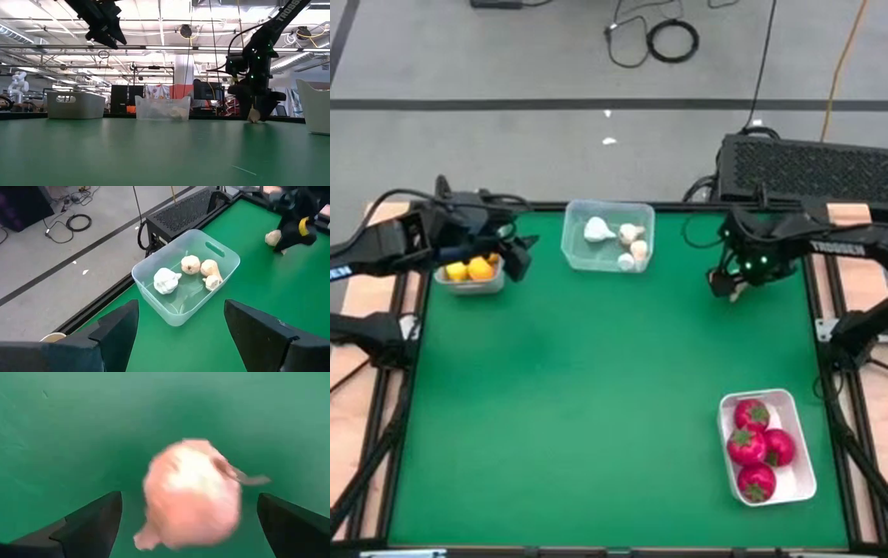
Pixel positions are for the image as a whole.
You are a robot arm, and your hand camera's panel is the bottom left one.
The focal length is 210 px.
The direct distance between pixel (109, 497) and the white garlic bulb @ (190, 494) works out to 1.5 inches.
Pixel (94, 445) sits 4.7 inches from the camera.
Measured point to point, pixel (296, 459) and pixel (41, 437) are 5.7 inches apart.
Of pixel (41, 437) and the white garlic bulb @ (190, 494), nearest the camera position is the white garlic bulb @ (190, 494).
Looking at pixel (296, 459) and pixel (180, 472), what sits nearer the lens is pixel (180, 472).
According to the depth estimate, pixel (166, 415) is 4.4 inches from the camera.
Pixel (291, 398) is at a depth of 4.1 inches.
